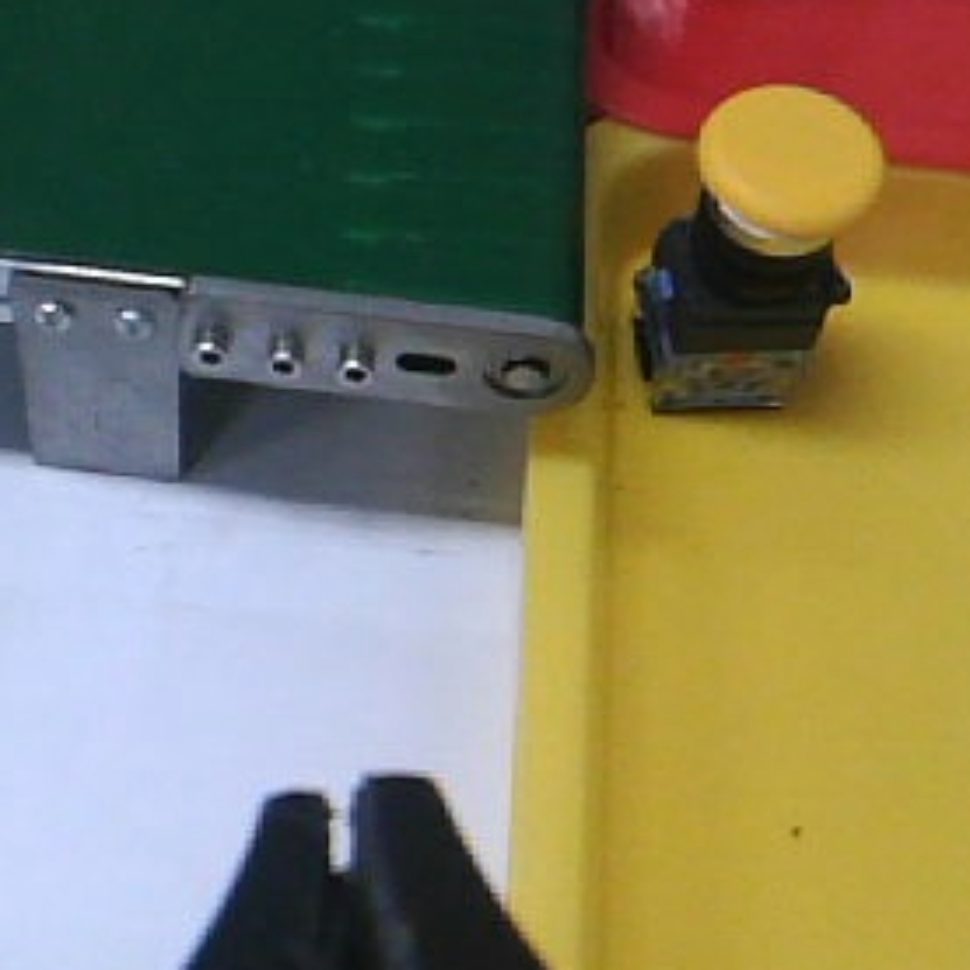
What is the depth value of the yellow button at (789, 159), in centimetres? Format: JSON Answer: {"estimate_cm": 34}
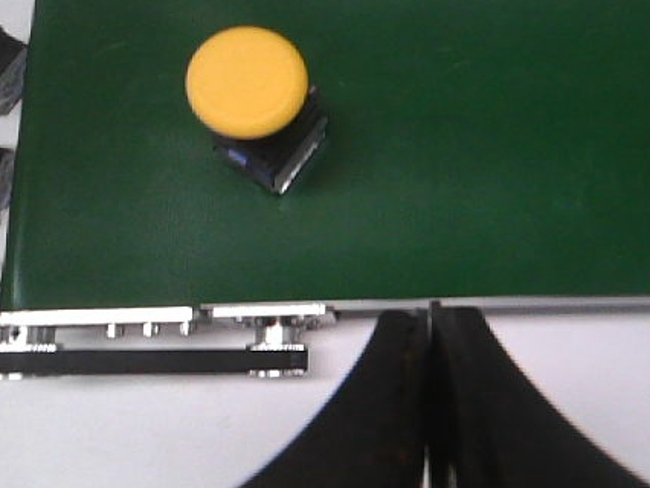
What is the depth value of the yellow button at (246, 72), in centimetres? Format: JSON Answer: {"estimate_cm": 25}
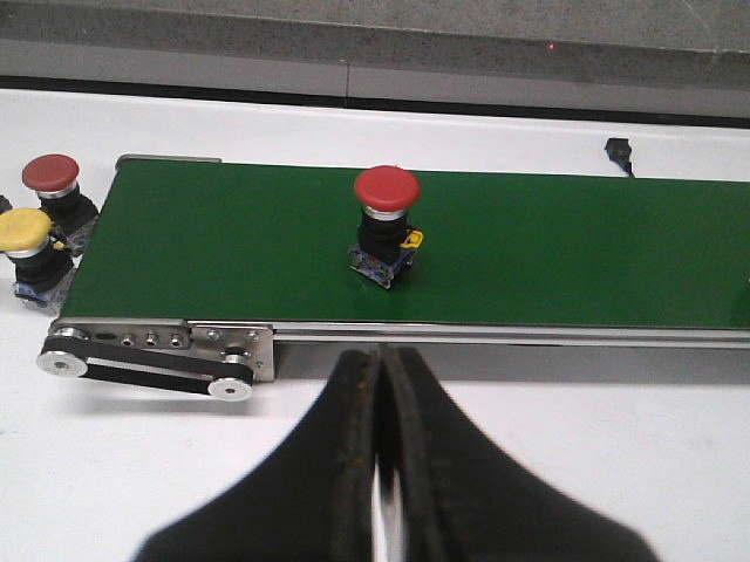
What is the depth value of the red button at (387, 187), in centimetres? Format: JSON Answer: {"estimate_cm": 34}
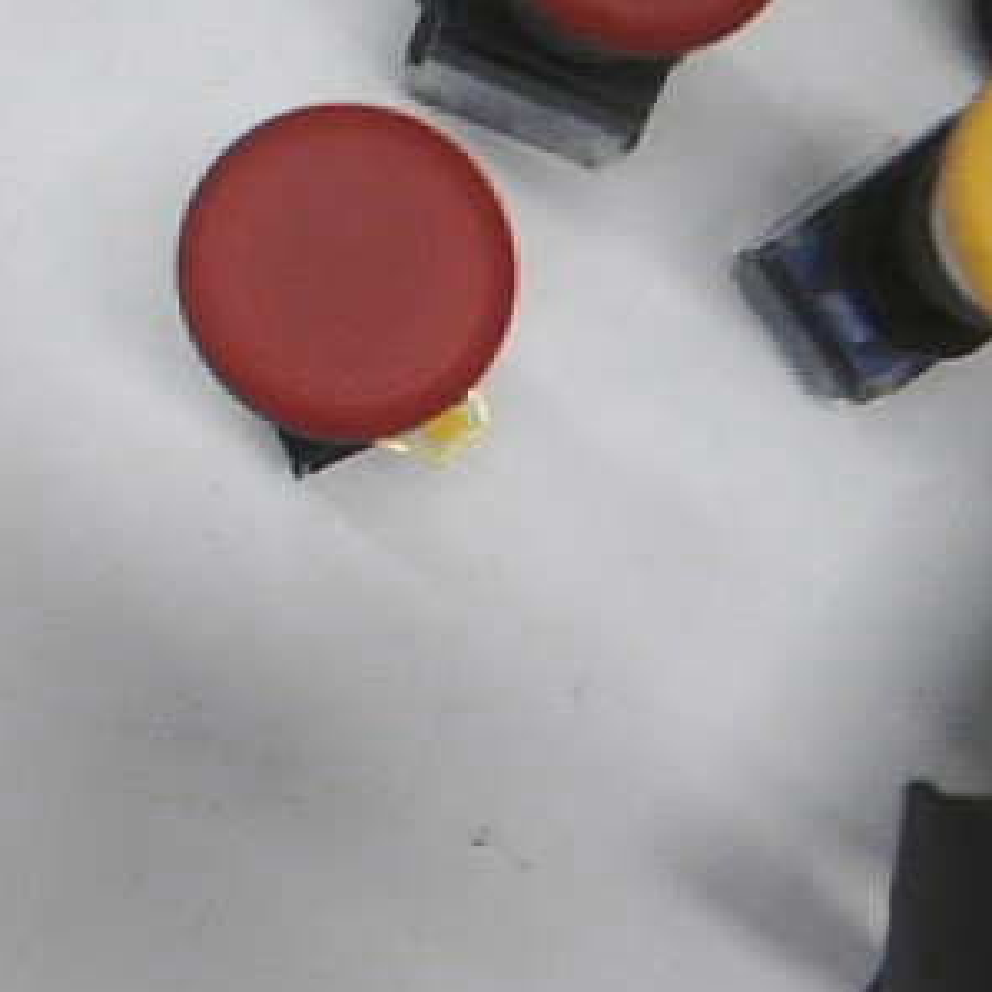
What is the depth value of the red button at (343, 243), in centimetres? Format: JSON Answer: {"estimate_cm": 18}
